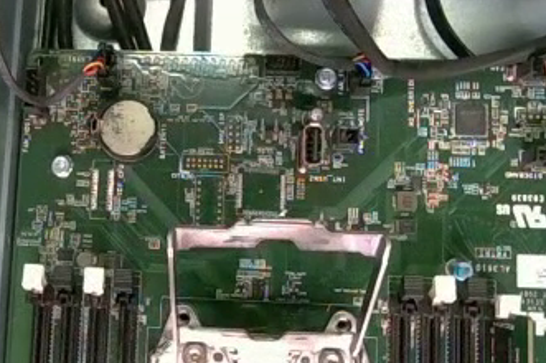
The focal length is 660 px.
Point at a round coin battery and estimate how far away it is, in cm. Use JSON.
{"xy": [126, 127], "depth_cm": 23.3}
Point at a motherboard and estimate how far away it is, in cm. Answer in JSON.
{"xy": [520, 150], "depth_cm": 23.1}
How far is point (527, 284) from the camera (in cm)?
22.6
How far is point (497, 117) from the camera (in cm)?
23.3
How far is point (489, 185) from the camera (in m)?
0.230
